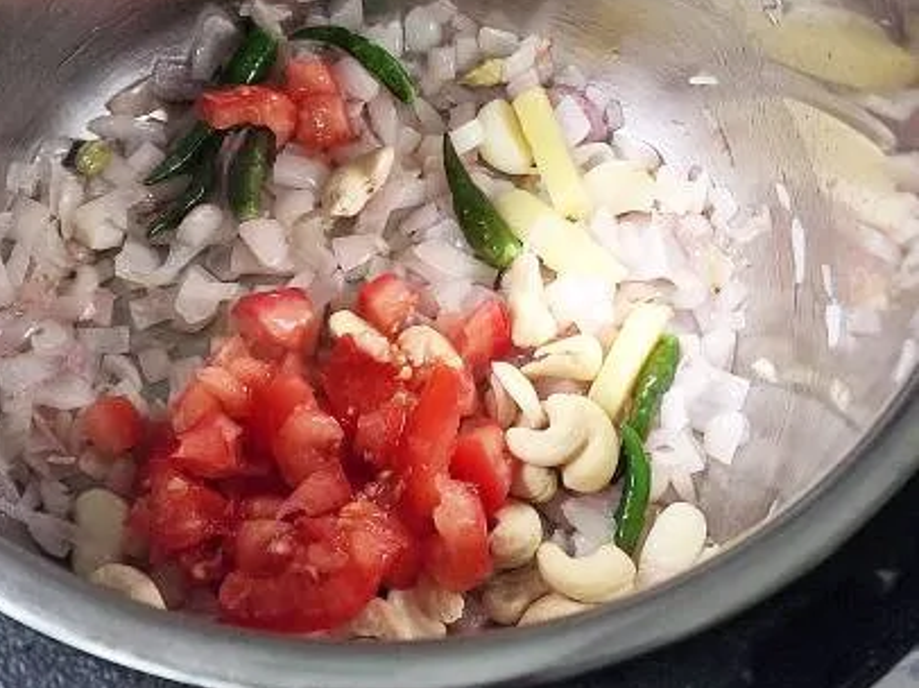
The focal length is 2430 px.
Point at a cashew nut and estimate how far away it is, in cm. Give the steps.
Pixel: (587, 573)
Edge pixels: (539, 566), (634, 578)
Size in pixels = √((634 - 539)² + (578 - 566)²) = 96 px
Physical size ≈ 2.2 cm
Depth = focal length × physical size / size in pixels = 2430 × 2.2 / 96 = 55.7 cm
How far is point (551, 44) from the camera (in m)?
0.660
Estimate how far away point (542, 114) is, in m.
0.638
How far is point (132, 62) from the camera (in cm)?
65.8
